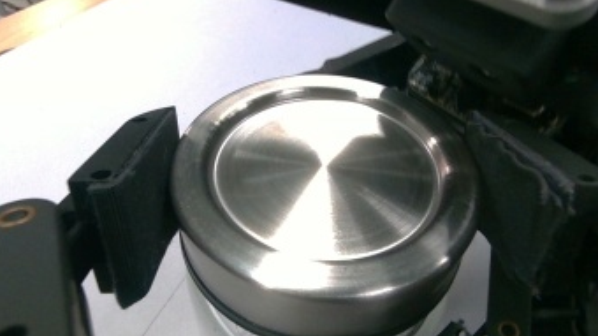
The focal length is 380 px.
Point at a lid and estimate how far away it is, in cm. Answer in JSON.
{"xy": [324, 185], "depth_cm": 9.2}
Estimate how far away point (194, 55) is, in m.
0.402
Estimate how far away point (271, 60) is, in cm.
40.7
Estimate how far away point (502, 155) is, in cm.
8.8
